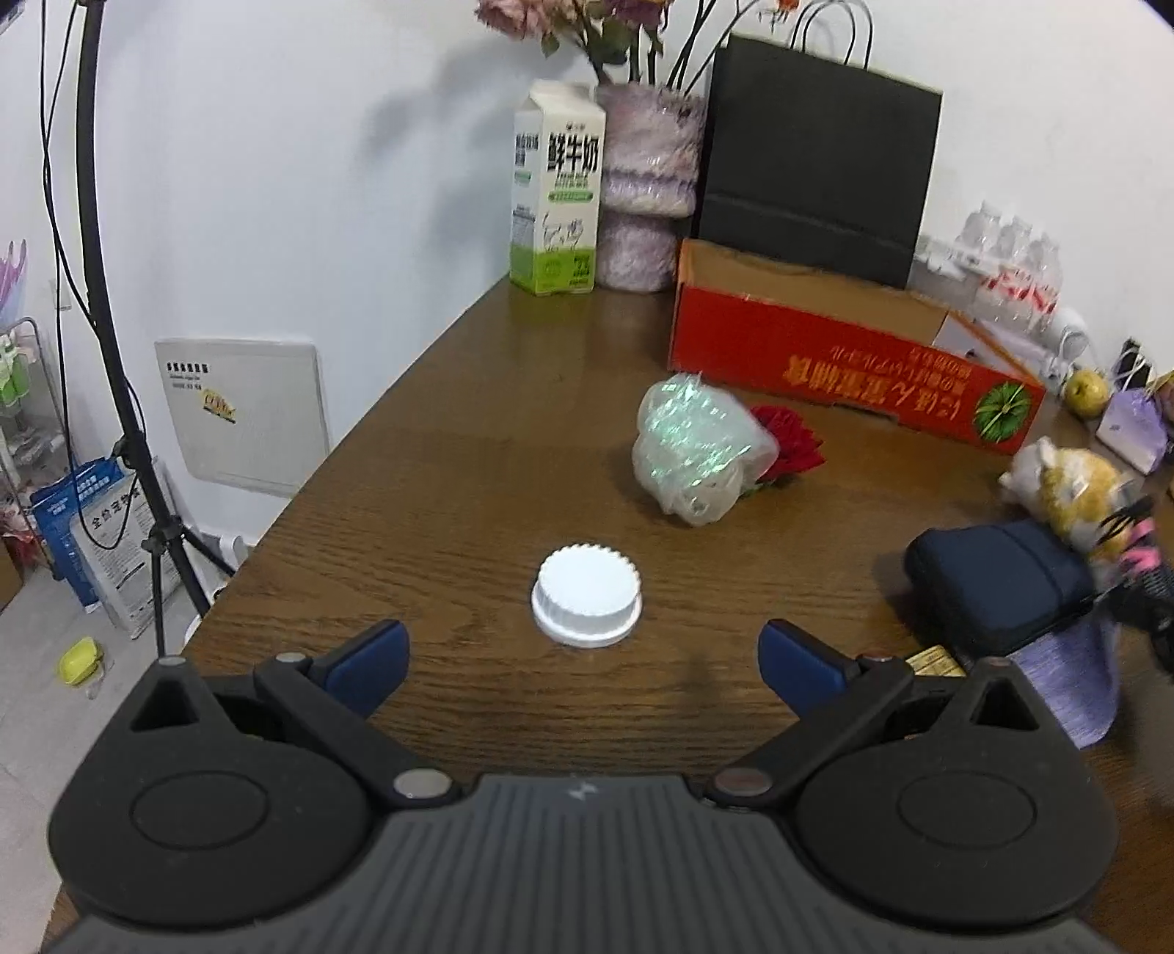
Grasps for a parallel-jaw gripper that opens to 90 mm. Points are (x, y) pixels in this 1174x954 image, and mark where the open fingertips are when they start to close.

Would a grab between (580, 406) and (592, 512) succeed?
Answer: No

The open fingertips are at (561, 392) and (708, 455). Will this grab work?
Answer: No

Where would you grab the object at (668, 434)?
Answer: [[616, 432], [796, 476]]

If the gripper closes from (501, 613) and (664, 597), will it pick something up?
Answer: Yes

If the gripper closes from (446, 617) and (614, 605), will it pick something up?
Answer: No

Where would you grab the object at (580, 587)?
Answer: [[506, 596], [667, 616]]

